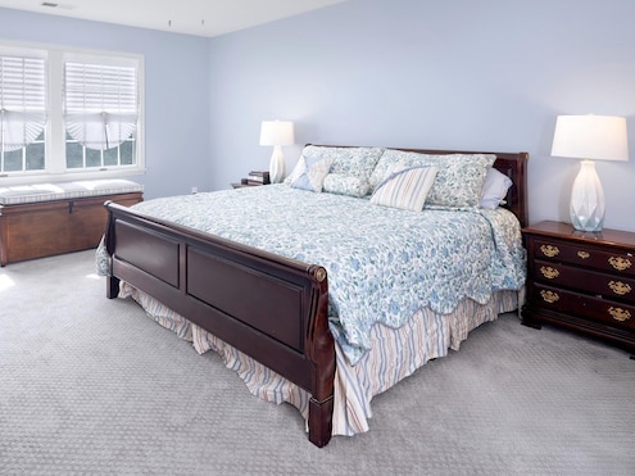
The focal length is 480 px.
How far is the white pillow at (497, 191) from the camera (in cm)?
354.7
